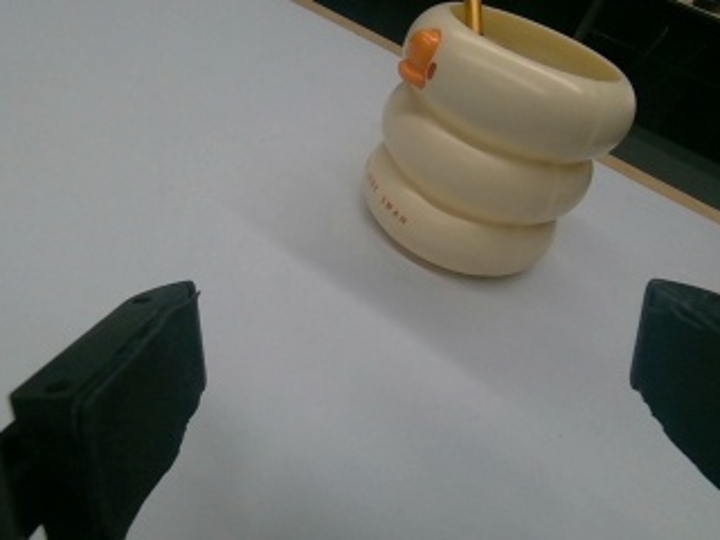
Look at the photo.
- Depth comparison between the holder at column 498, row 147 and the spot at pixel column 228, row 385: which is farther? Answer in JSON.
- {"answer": "holder at column 498, row 147"}
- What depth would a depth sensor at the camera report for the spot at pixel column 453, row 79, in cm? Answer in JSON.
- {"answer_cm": 18.5}
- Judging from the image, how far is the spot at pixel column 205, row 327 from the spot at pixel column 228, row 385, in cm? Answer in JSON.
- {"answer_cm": 2.6}
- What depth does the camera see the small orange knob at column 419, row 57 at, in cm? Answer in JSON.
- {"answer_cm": 19.1}
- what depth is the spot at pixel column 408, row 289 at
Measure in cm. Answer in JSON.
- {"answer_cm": 22.3}
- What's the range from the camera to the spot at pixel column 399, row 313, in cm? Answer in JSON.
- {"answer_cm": 21.0}
